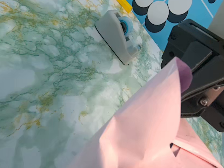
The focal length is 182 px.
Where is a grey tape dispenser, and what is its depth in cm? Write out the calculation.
Position in the image: (116, 36)
Edges: (105, 13), (137, 55)
Apparent span = sqrt((137 - 105)**2 + (55 - 13)**2) = 53 px
True span ~ 11.4 cm
Distance from the camera = focal length * true span / apparent span = 182 * 11.4 / 53 = 39.1 cm
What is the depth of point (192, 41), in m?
0.177
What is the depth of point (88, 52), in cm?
37.2
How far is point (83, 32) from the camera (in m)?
0.393
